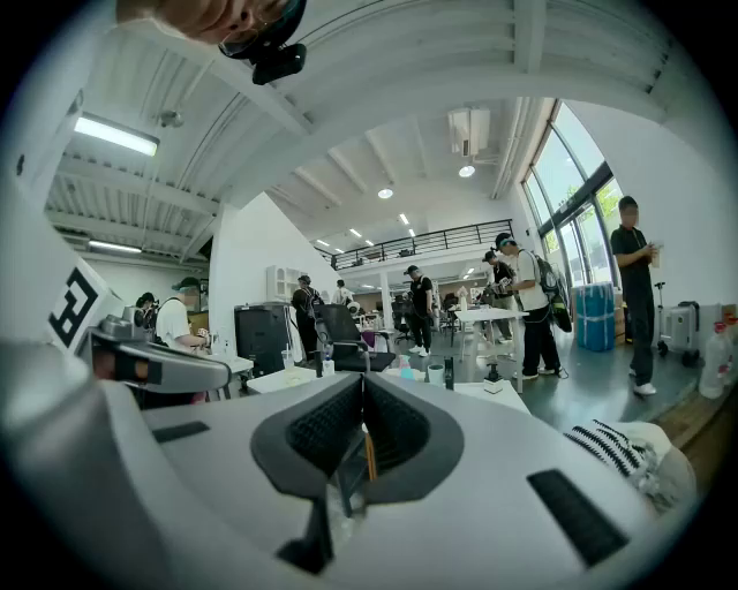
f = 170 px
Q1. Could you estimate how far the spot at <263, 240> is from the camera? Answer in a sentence.
A1. The range from the camera to the spot at <263, 240> is 318 cm.

Q2. In this image, which is closer: the spot at <393, 252> or the spot at <230, 198>? Answer in a sentence.
A2. Of the spot at <230, 198> and the spot at <393, 252>, the one nearer the lens is the spot at <230, 198>.

Q3. Checking: how far is the spot at <501, 213> from my camera right now? Answer in a sentence.
A3. Measured from the camera, the spot at <501, 213> is 506 cm away.

Q4. Roughly how far is the spot at <263, 240> from the spot at <230, 198> in the actual scene? Answer in a sentence.
A4. The spot at <230, 198> lies at a distance from the spot at <263, 240> of about 146 cm.

Q5. Distance, the spot at <363, 252> to the spot at <501, 213>? Answer in a sentence.
A5. The spot at <363, 252> and the spot at <501, 213> are 555 cm apart.

Q6. How far is the spot at <326, 227> from where the picture was taken? Answer in a sentence.
A6. Measured from the camera, the spot at <326, 227> is 731 cm away.

